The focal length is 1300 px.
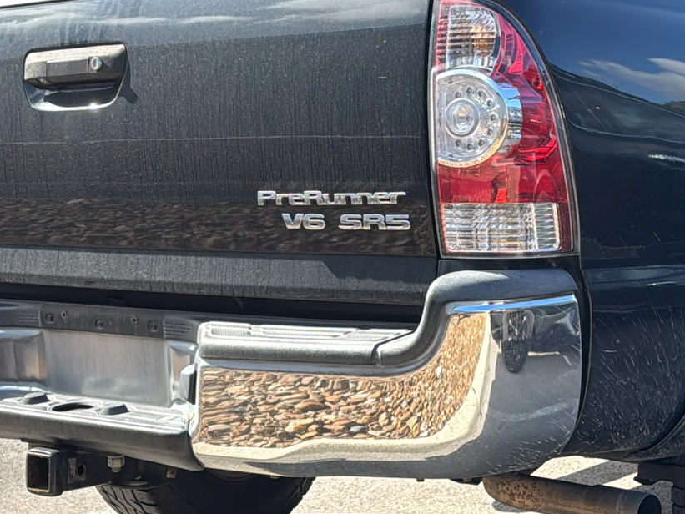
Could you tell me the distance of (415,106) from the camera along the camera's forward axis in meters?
2.31

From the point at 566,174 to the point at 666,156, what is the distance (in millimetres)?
306

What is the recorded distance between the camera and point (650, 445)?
100 inches

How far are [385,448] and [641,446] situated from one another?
55cm

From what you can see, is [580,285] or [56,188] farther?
[56,188]

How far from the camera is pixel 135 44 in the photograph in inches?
106

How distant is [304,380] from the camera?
2367 millimetres

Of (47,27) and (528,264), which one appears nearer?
(528,264)

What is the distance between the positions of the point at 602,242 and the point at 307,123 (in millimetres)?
591

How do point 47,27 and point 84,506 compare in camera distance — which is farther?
point 84,506

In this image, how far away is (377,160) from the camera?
236cm

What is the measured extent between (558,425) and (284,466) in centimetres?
53

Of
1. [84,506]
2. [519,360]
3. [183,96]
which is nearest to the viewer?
[519,360]

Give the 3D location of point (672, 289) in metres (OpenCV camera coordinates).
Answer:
(0.64, 0.06, 2.48)

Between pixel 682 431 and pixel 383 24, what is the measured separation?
100 cm

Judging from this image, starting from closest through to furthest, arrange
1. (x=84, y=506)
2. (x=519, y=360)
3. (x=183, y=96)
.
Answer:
1. (x=519, y=360)
2. (x=183, y=96)
3. (x=84, y=506)

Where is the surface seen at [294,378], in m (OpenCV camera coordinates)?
(-0.09, 0.22, 2.38)

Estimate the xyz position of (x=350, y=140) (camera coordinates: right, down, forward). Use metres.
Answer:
(0.02, -0.21, 2.39)

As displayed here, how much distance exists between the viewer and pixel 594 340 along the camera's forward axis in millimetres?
2331

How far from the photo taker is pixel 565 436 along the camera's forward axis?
2.31m

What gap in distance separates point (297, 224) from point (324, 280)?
122mm

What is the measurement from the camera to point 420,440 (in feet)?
7.53

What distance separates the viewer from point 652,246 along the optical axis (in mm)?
2450
